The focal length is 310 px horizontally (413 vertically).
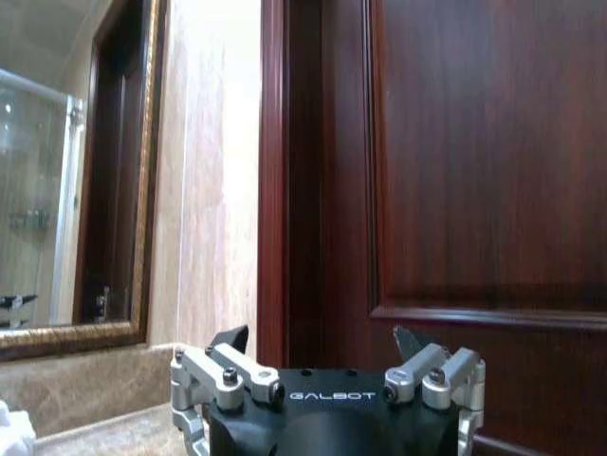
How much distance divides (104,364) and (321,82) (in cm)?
69.0

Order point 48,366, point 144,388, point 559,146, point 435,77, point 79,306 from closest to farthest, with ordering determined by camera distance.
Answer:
point 559,146
point 435,77
point 48,366
point 144,388
point 79,306

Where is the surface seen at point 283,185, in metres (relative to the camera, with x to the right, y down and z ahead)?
(-0.045, -0.066, 0.598)

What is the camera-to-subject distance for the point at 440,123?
1.696 feet

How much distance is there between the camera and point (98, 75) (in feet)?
5.226

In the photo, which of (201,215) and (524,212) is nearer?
(524,212)

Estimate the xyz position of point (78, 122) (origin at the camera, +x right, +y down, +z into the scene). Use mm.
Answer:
(-1057, -379, 1419)

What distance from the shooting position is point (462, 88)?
1.635 feet

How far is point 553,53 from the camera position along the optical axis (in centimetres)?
42.3

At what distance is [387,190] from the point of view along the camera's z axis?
1.876 ft

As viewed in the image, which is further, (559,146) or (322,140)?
(322,140)

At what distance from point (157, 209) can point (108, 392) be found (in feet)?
1.145

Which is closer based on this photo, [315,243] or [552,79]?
[552,79]

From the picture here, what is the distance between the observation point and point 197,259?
0.813 metres

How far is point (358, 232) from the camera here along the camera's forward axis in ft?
1.983

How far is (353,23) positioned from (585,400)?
612 mm

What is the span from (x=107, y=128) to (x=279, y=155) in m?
1.410

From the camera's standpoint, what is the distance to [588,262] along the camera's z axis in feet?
1.251

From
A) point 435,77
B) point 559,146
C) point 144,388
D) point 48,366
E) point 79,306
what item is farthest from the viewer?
point 79,306

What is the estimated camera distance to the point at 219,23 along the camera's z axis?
84.3 cm

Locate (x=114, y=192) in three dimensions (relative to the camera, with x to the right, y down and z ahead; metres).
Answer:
(-0.876, -0.133, 1.398)

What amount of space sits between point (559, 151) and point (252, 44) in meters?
0.628

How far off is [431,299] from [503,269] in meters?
0.110
